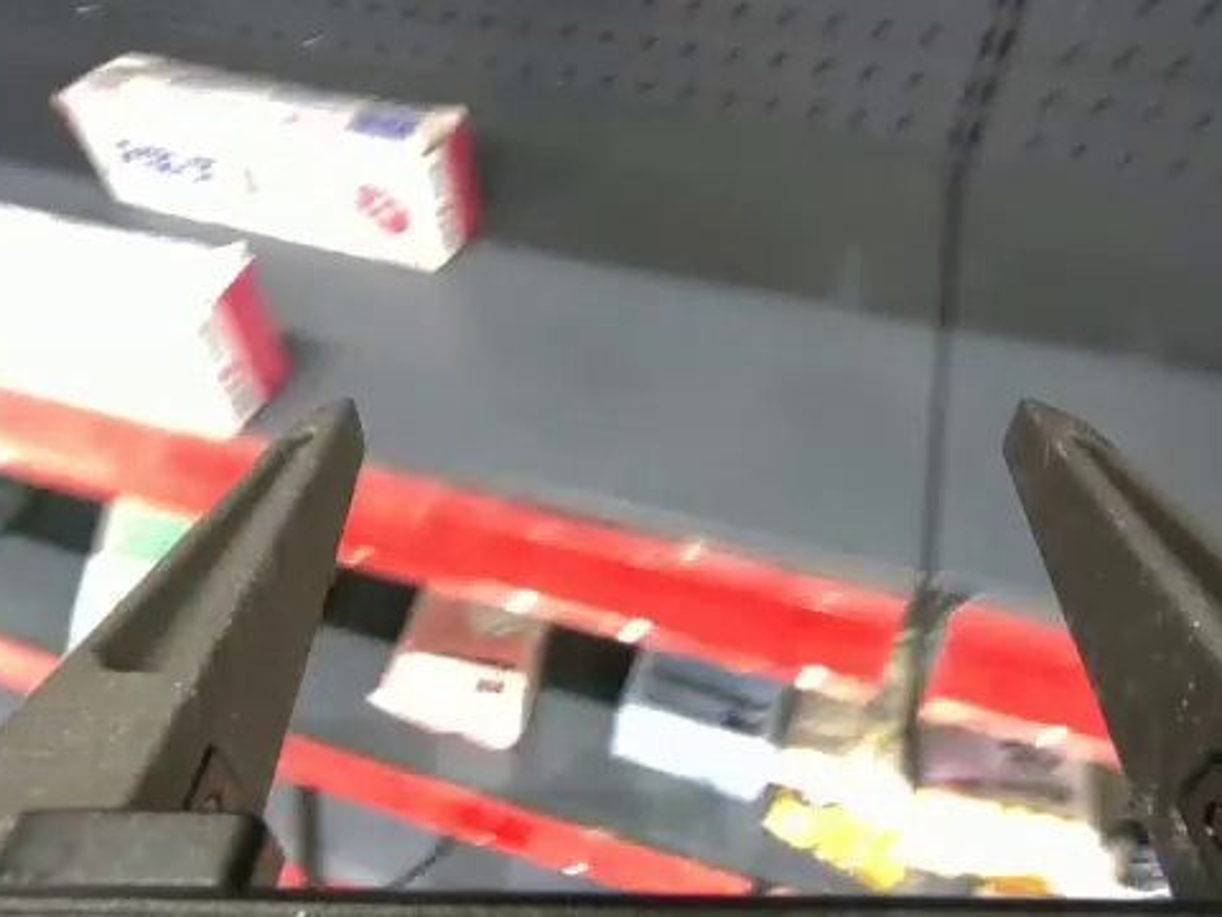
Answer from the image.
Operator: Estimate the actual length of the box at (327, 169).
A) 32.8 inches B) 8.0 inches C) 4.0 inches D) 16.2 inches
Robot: B) 8.0 inches
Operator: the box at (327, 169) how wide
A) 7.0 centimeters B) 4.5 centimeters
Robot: A) 7.0 centimeters
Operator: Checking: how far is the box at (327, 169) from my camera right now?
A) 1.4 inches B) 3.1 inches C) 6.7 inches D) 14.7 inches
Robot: D) 14.7 inches
